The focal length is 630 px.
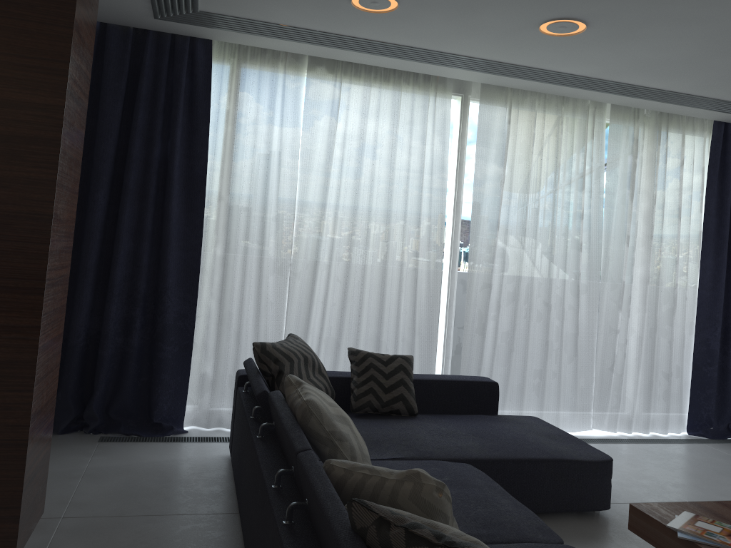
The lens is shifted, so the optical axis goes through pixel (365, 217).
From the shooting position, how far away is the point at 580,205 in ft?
15.8

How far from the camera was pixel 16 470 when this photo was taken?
7.63 ft

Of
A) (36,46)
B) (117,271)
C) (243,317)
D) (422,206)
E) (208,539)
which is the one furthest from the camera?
(422,206)

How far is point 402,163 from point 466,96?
750 mm

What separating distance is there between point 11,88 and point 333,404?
1711 millimetres

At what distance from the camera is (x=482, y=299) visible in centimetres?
461

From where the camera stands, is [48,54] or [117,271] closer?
[48,54]

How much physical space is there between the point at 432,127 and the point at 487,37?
3.34ft

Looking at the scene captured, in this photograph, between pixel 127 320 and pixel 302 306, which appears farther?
pixel 302 306

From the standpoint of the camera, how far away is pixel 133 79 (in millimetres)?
4079

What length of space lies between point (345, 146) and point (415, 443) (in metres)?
2.13

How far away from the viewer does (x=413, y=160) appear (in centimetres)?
461

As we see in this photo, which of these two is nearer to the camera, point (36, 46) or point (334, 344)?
point (36, 46)

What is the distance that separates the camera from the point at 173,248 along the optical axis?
159 inches

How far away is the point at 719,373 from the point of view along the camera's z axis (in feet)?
17.0

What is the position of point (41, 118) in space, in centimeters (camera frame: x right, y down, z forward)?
(-123, -38, 239)

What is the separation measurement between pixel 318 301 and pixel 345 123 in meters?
1.26

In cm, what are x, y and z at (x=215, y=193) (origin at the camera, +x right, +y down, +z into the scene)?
(-101, -16, 423)

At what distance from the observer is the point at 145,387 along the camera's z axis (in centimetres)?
404

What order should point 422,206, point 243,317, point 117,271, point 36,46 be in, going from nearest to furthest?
point 36,46 → point 117,271 → point 243,317 → point 422,206

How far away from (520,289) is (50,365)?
3.24 m

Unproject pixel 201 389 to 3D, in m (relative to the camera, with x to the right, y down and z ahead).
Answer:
(-1.09, 1.14, 4.18)

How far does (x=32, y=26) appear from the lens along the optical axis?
94.2 inches
